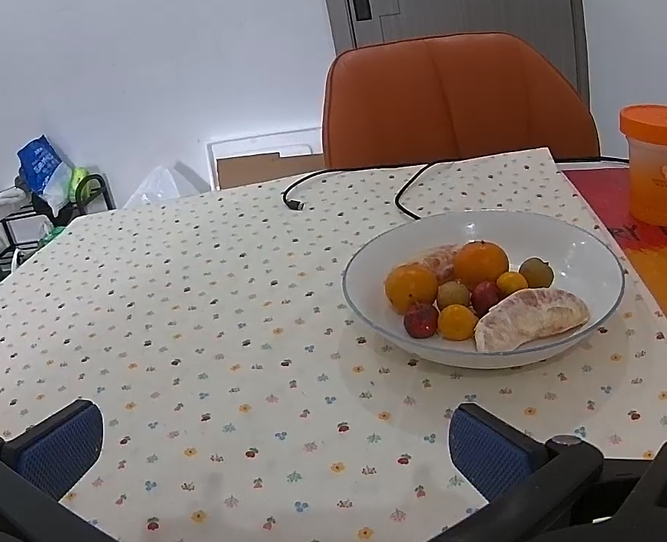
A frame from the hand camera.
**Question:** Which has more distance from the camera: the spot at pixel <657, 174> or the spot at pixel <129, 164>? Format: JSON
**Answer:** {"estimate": "spot at pixel <129, 164>"}

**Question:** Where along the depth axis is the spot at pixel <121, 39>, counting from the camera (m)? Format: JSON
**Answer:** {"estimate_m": 1.78}

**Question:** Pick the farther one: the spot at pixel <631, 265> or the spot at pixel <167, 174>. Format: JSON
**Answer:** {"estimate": "spot at pixel <167, 174>"}

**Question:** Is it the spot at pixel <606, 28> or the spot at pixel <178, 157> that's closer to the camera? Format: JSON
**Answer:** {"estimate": "spot at pixel <606, 28>"}

